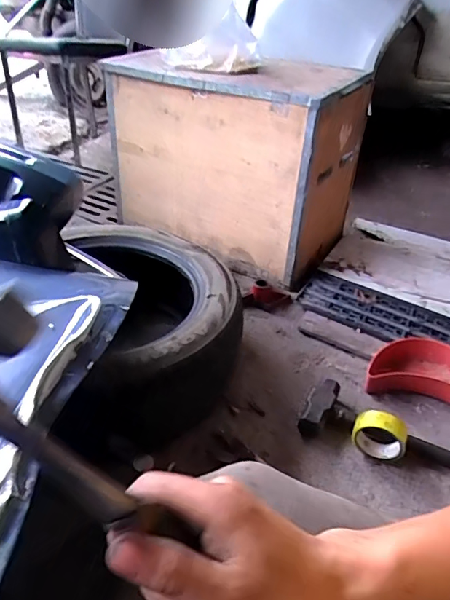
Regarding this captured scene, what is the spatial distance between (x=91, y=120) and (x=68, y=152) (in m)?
0.311

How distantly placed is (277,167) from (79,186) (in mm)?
537

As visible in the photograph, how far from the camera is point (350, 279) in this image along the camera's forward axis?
4.445ft

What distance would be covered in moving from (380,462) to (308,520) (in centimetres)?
58.7

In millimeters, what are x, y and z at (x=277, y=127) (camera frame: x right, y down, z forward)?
(123, -406, 1111)

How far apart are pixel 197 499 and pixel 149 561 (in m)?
0.037

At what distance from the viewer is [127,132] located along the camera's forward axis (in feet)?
4.526

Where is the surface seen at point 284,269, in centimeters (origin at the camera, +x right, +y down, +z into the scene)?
(16.9, -8.6, 133.9)

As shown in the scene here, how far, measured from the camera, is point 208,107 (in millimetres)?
1182

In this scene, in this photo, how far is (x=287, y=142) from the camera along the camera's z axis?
1112mm

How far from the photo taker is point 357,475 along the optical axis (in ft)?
2.925

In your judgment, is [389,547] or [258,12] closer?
[389,547]

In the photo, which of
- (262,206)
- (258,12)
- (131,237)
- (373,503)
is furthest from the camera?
(258,12)

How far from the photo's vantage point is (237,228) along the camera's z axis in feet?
4.424

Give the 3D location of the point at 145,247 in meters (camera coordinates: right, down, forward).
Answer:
(-0.191, -0.126, 1.139)

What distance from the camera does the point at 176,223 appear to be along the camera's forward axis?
1.474 m

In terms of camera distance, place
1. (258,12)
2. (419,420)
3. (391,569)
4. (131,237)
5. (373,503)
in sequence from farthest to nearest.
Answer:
(258,12) > (131,237) > (419,420) > (373,503) > (391,569)

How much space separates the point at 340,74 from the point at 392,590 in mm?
1209

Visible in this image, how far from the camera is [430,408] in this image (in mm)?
1032

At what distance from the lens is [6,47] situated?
5.974 ft

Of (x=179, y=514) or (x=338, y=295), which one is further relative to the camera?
(x=338, y=295)

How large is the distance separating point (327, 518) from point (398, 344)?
753 millimetres

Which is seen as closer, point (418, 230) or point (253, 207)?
point (253, 207)
